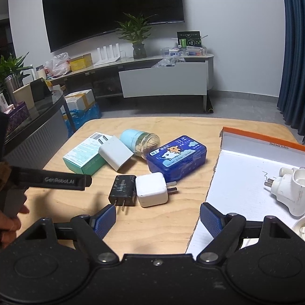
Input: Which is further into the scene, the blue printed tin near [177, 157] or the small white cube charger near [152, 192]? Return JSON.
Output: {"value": "blue printed tin"}
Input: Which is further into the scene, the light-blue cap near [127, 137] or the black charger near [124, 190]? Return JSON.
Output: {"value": "light-blue cap"}
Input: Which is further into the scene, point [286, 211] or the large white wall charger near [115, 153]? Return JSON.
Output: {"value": "large white wall charger near [115, 153]"}
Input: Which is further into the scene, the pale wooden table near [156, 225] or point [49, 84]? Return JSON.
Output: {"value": "point [49, 84]"}
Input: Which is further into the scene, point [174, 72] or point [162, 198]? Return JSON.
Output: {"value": "point [174, 72]"}
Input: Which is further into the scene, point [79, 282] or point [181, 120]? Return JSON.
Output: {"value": "point [181, 120]"}
